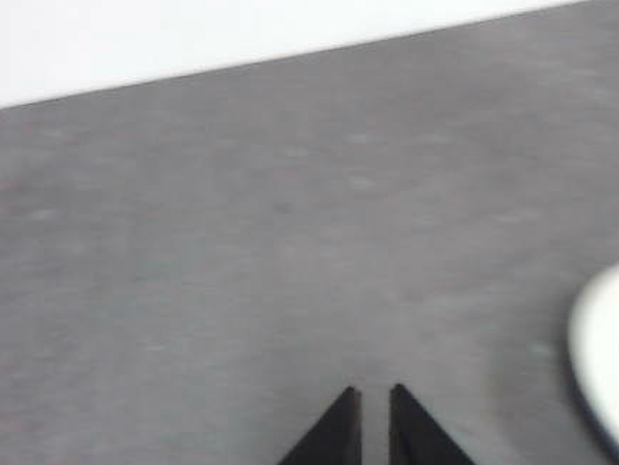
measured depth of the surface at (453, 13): 31.3 in
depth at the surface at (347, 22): 30.5 in
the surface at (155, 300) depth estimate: 20.4 in
